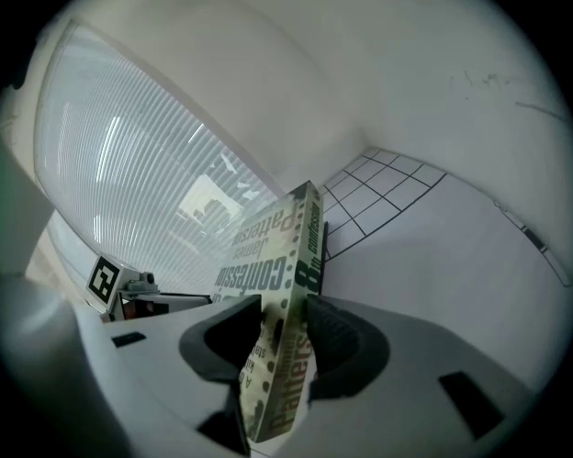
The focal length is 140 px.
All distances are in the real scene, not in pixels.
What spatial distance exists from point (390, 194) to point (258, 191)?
345 mm

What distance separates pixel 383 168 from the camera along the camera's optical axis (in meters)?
0.251

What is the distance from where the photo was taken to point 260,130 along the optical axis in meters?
0.291

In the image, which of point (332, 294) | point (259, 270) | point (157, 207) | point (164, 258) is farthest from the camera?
point (164, 258)

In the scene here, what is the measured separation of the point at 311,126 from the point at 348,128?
0.099 meters

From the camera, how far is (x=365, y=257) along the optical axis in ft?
0.599

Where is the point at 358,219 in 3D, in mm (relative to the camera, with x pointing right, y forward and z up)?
(127, 228, 16)

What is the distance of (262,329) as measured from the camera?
9.7cm

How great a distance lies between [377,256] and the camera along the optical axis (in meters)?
0.170

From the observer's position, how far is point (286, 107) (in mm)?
266

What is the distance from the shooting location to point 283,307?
97 millimetres

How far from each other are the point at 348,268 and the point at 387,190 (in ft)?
0.524

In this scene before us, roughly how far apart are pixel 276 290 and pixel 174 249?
0.602m

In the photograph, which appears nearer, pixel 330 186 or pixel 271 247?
pixel 271 247

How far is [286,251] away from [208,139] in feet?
1.280

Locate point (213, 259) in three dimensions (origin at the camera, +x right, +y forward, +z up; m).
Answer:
(-0.308, 0.538, -0.128)

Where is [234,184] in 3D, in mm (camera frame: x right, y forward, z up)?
(-157, 394, 137)

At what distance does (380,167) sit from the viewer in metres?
0.257

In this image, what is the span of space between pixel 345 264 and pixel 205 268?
59.9 centimetres

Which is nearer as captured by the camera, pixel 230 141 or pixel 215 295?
pixel 215 295

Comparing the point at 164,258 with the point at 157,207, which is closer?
the point at 157,207

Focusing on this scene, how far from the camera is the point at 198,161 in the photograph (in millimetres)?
339

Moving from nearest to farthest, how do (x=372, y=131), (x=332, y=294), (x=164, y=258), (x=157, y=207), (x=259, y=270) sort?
(x=259, y=270) → (x=332, y=294) → (x=372, y=131) → (x=157, y=207) → (x=164, y=258)
